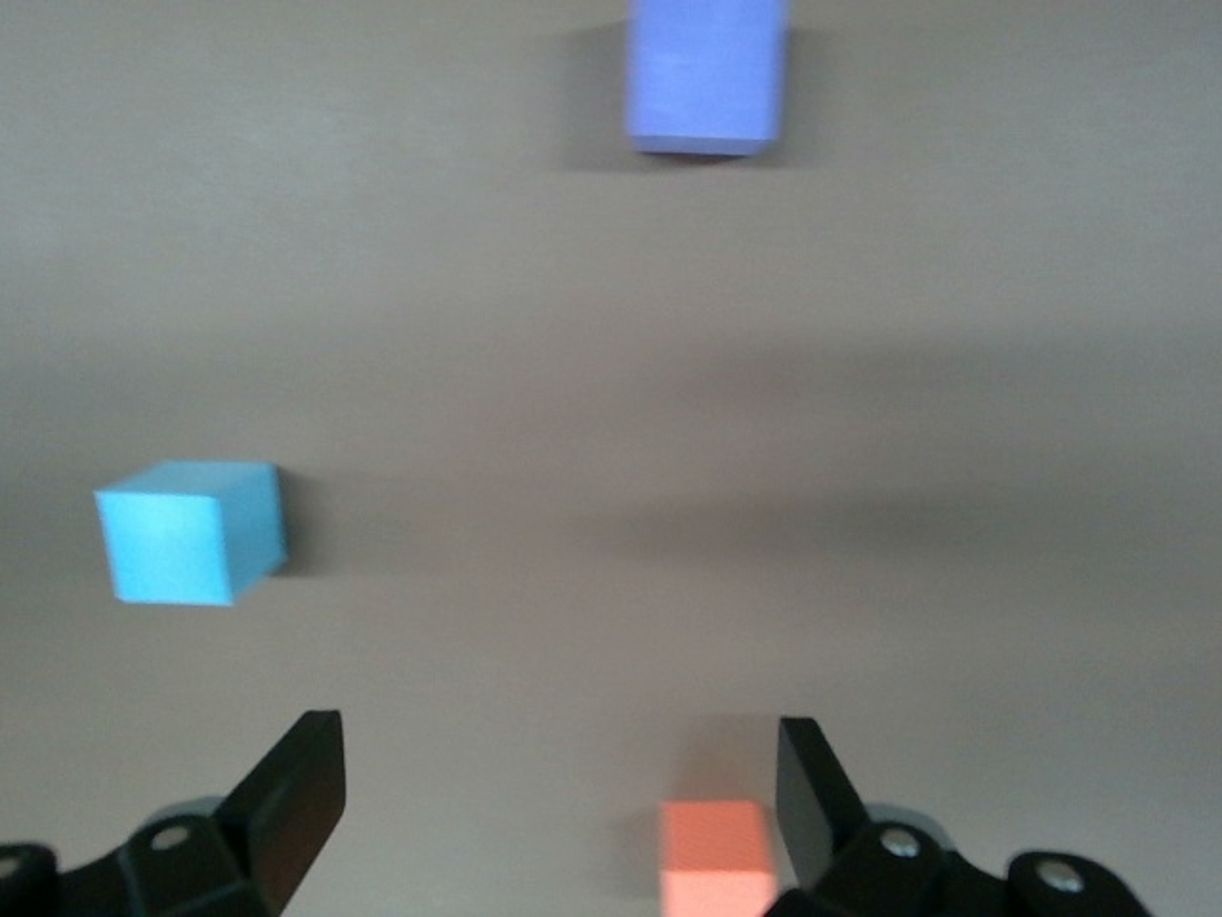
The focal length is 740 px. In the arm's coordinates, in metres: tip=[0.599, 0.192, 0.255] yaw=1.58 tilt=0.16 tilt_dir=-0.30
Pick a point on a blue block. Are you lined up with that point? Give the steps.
Blue block: pixel (193, 530)
Going straight down, the gripper lands at: (612, 448)
Offset right in the image ≈ -0.209 m
Offset up in the image ≈ -0.027 m
Image right, in the arm's axes = (cos(yaw), sin(yaw)) = (cos(1.58), sin(1.58)) = (-0.009, 1.000)
Image up, in the arm's axes = (-sin(yaw), cos(yaw)) = (-1.000, -0.009)
Move = offset right × image right + offset up × image up = -0.209 × (-0.009, 1.000) + (-0.027) × (-1.000, -0.009) = (0.029, -0.209) m
Goal = tip + move = (0.599, 0.192) + (0.029, -0.209) = (0.628, -0.017) m
Distance to move = √(0.029² + (-0.209)²) = 0.211 m
Lined up (within 0.02 m)? 0.211 ≥ 0.02, so no
